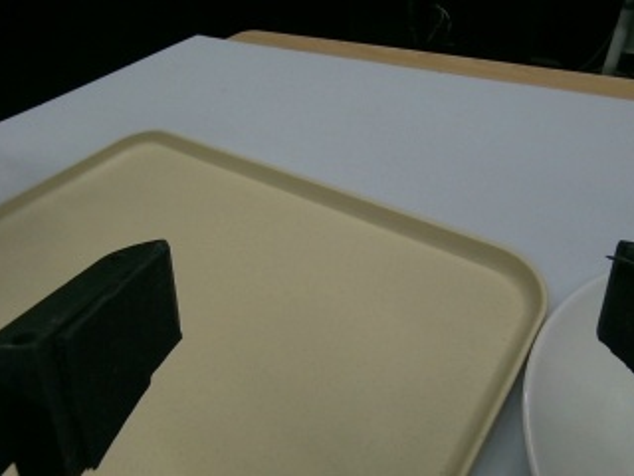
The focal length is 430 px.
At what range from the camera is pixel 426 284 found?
235 millimetres

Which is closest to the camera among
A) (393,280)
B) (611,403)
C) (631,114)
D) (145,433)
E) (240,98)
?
(611,403)

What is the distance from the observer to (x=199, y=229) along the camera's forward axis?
308 mm

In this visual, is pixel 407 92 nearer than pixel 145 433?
No

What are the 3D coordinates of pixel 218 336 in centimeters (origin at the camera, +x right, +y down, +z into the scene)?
(-5.2, 5.3, 23.6)

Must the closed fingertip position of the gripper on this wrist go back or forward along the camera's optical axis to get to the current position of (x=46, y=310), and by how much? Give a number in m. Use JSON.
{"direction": "back", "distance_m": 0.044}

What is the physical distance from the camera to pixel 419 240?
26.0 centimetres

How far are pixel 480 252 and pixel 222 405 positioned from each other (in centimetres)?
15.6

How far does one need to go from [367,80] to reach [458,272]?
0.951 ft

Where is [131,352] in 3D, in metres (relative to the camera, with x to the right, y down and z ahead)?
(-0.032, 0.020, 0.076)

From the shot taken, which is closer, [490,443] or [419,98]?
[490,443]

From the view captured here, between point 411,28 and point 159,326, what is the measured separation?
67.68 inches

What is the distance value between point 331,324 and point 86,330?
0.17 m

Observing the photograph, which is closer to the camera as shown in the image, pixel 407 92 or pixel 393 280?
pixel 393 280

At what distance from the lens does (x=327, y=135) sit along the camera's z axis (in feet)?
1.25

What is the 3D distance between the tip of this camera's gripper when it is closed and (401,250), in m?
0.15

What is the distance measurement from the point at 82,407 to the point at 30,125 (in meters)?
0.53

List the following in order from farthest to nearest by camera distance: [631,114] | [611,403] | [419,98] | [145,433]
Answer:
[419,98], [631,114], [145,433], [611,403]

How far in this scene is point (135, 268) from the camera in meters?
0.08

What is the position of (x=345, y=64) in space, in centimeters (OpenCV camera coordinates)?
(3.4, -20.0, 49.5)

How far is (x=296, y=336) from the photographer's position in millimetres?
226

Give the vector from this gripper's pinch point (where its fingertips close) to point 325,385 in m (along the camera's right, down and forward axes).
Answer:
(-0.012, 0.063, 0.091)

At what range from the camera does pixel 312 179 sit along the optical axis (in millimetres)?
310

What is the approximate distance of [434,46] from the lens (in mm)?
1743

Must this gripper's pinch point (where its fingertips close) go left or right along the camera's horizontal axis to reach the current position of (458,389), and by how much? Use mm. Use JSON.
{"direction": "right", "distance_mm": 46}

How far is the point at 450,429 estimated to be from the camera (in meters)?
0.18

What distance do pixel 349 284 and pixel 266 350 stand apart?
0.06 m
